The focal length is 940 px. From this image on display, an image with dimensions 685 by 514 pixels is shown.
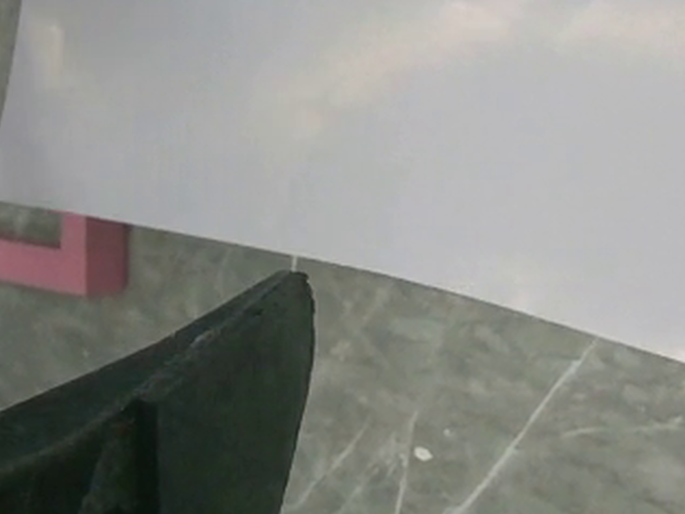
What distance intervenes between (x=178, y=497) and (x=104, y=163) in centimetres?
38.9

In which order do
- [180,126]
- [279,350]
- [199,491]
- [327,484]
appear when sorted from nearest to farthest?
[199,491] < [279,350] < [327,484] < [180,126]

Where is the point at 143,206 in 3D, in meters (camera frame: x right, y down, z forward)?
(-0.089, -0.025, 0.461)

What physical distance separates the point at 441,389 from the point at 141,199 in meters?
0.182

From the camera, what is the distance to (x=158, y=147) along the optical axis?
1.473ft

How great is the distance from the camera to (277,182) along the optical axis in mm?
402

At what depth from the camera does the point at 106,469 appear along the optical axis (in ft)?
0.292

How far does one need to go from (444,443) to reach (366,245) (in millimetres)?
82

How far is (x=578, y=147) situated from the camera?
30.4 cm

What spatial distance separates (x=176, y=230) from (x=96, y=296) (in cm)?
7.6

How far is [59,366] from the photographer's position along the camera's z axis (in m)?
0.530

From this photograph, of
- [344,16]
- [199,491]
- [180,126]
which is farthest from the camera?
[180,126]

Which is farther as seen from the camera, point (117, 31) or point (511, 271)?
point (117, 31)

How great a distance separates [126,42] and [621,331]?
0.272m

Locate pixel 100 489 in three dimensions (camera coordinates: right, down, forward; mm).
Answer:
(-20, 20, 88)

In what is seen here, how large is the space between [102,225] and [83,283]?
28mm

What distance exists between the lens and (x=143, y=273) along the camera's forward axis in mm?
474

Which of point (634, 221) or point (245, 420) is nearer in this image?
point (245, 420)

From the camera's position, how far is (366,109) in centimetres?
36.4

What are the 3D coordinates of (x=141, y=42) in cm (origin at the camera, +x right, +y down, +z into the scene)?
(-8.9, -9.8, 44.7)

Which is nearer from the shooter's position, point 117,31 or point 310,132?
point 310,132

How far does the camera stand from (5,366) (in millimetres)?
564

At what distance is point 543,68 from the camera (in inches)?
12.15
